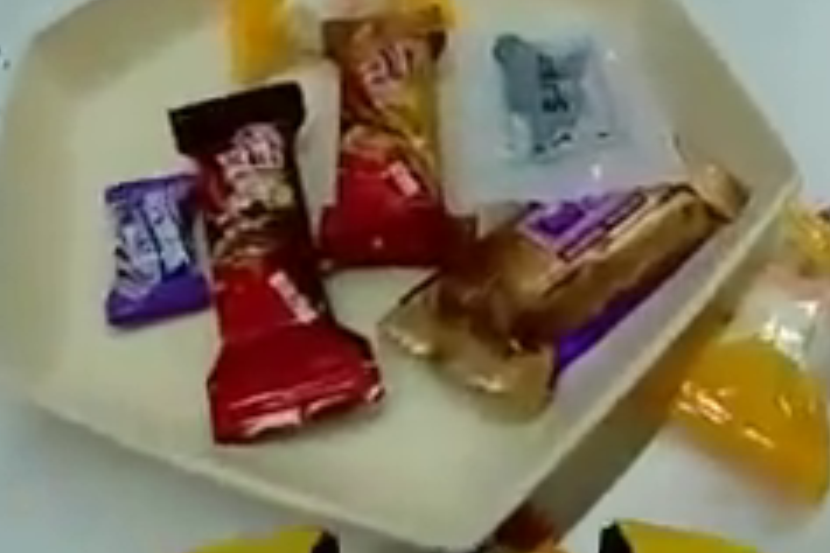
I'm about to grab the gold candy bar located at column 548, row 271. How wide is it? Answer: 2.4 cm
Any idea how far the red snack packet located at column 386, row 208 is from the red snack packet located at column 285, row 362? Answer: 4.3 cm
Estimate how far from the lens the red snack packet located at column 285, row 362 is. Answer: 15.1 cm
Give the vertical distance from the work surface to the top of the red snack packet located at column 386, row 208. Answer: 2.0 cm
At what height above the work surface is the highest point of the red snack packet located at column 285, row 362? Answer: 2.0 cm
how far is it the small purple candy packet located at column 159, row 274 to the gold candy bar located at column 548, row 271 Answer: 9.2 cm
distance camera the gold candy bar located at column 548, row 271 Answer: 15.9 cm
